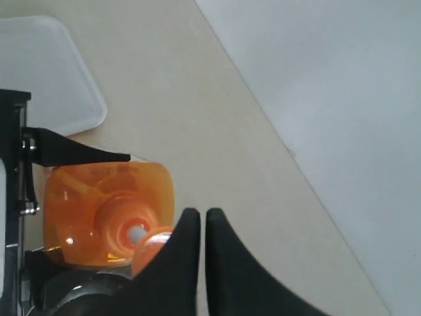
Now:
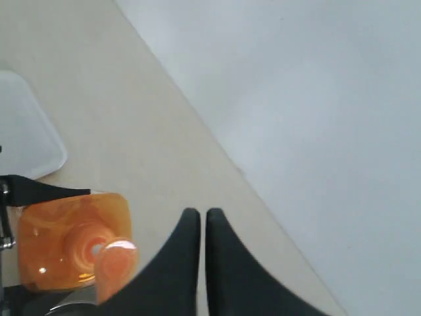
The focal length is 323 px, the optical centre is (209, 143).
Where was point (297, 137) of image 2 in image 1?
[370, 121]
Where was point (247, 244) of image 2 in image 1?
[290, 234]
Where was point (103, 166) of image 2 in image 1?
[143, 128]
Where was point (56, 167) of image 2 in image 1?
[93, 124]
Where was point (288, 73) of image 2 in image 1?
[374, 41]
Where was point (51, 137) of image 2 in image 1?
[91, 90]
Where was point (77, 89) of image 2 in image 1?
[123, 41]
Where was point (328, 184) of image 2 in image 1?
[401, 181]
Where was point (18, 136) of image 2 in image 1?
[56, 86]
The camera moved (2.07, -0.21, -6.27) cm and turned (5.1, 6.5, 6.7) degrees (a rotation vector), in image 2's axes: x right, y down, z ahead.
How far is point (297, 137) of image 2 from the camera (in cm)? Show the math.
Match in image 1: (370, 121)
Lens distortion: small
Without the rotation = (370, 121) rotated by (-5.1, -6.5, -6.7) degrees = (324, 135)
Disparity in x = 324 − 297 = 27 px
Pixels from centre = 324 − 209 = 115 px
Depth = (focal length × move right − pixels from centre × move ahead) / disparity = (323 × 2.07 − 115 × (-6.27)) / 27 = (668.61 − (-721.05)) / 27 = 1389.66 / 27 = 51.5 cm
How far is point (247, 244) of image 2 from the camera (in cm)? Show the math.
Match in image 1: (290, 234)
Lens distortion: small
Without the rotation = (290, 234) rotated by (-5.1, -6.5, -6.7) degrees = (265, 255)
Disparity in x = 265 − 247 = 18 px
Pixels from centre = 265 − 209 = 56 px
Depth = (focal length × move right − pixels from centre × move ahead) / disparity = (323 × 2.07 − 56 × (-6.27)) / 18 = (668.61 − (-351.12)) / 18 = 1019.73 / 18 = 56.7 cm
